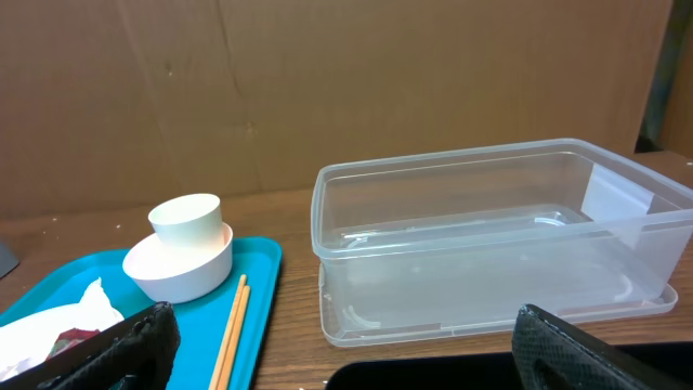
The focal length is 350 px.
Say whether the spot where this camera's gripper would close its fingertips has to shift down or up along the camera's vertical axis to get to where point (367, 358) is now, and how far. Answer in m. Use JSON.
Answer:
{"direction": "down", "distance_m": 0.106}

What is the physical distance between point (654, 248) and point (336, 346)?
0.899 feet

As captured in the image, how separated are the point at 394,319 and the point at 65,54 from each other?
0.630 meters

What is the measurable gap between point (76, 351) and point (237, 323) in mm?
303

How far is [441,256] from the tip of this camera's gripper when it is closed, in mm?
192

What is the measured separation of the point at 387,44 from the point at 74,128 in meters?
0.546

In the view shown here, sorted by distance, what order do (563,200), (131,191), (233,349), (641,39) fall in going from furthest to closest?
(131,191)
(641,39)
(563,200)
(233,349)

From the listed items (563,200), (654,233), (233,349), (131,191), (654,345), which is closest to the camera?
(654,345)

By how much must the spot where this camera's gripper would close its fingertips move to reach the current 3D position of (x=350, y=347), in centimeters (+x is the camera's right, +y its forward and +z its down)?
(0.6, 21.8, 10.2)

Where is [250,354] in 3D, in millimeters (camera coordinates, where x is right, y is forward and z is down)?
(-81, 305, 141)

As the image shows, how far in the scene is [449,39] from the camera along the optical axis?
0.539 meters

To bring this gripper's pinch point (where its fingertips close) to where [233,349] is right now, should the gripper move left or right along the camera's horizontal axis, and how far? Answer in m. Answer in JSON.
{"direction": "left", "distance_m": 0.100}

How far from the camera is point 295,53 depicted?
54.6 centimetres

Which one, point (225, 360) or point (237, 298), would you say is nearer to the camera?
point (225, 360)

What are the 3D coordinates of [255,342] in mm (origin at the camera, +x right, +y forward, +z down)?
(-79, 314, 134)

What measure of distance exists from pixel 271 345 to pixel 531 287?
0.774 ft

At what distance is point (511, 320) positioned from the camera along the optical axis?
1.008ft

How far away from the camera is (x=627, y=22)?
528 millimetres

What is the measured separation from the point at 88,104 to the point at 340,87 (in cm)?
42.2

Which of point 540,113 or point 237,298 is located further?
point 540,113

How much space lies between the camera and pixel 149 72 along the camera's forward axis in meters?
0.557

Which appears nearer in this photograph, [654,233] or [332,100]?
[654,233]

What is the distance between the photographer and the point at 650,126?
59.5 centimetres

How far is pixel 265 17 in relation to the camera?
0.524 meters

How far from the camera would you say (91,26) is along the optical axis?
1.735 ft

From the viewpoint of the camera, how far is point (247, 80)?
0.564 metres

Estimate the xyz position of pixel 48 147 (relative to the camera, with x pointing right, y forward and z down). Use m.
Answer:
(-0.521, 0.613, -0.080)
